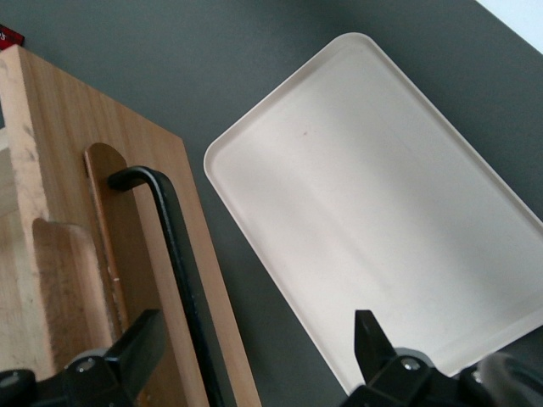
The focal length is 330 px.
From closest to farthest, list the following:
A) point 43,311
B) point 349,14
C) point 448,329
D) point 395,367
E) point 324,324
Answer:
1. point 395,367
2. point 43,311
3. point 448,329
4. point 324,324
5. point 349,14

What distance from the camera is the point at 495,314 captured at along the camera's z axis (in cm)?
33.4

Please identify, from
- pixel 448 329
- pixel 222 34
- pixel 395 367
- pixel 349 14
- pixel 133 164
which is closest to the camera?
pixel 395 367

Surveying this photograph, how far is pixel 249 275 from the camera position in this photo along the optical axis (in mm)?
418

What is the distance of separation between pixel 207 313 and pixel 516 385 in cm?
12.2

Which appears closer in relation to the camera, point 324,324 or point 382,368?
point 382,368

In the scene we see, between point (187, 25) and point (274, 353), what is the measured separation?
1.552 feet

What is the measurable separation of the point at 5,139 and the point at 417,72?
39.3 centimetres

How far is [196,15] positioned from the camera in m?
0.48

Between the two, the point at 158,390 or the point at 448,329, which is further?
the point at 448,329

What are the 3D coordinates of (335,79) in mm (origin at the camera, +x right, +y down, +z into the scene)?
(75, -156, 407)

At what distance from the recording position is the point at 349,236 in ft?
1.26

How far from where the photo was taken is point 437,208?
0.36 m

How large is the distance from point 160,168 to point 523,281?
14.30 inches

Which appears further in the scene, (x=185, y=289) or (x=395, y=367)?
(x=185, y=289)

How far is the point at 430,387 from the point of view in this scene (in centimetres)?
8.8

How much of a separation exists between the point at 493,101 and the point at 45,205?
0.41 meters

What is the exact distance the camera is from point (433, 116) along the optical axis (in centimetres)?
36.9

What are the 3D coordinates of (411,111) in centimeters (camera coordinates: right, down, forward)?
(15.8, -10.7, 37.6)

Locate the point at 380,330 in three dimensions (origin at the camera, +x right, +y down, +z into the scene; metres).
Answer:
(0.038, 0.046, 0.117)

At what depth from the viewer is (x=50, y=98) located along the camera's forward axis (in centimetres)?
15.5

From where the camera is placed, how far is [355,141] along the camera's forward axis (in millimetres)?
392

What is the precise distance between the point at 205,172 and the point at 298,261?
172 mm
